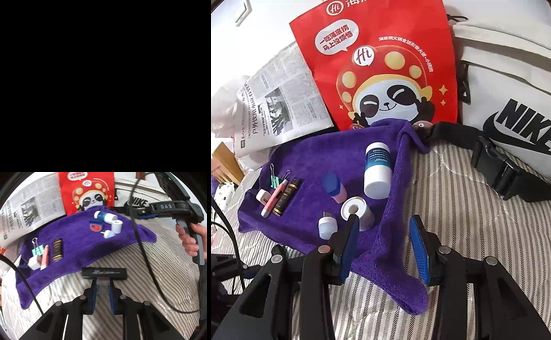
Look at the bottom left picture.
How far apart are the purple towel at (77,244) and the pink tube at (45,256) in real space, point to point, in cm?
I'd say 8.6 centimetres.

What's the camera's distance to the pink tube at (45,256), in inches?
It's roughly 6.0 inches from the lens.

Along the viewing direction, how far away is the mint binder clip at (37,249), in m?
The mint binder clip at (37,249) sits about 0.161 metres away.

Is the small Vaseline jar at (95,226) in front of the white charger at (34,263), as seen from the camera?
No.

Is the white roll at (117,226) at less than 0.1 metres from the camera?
No.

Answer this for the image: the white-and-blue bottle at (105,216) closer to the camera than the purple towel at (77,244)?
No.

